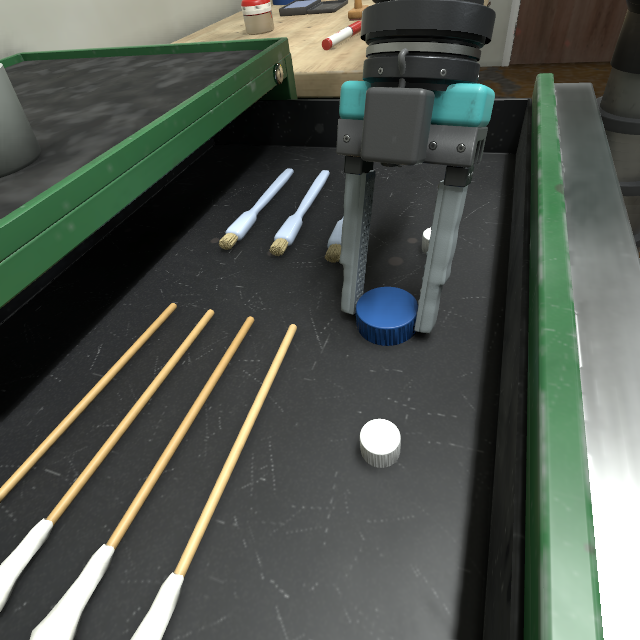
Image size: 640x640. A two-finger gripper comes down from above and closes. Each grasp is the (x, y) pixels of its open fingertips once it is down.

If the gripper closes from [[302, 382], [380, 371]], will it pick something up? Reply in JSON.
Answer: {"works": false, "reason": "misses"}

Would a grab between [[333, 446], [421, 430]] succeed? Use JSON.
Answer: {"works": true}

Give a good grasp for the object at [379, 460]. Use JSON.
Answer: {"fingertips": [[340, 446], [419, 447]]}

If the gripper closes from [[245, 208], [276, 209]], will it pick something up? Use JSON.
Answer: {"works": true}

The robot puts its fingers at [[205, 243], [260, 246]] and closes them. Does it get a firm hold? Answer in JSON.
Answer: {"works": false, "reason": "off_balance"}

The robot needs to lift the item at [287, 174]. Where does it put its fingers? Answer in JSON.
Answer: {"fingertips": [[236, 212], [278, 214]]}

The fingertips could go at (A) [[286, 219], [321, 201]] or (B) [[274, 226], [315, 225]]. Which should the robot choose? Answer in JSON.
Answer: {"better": "B", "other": "slips"}

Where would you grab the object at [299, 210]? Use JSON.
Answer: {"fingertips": [[290, 209], [318, 211]]}

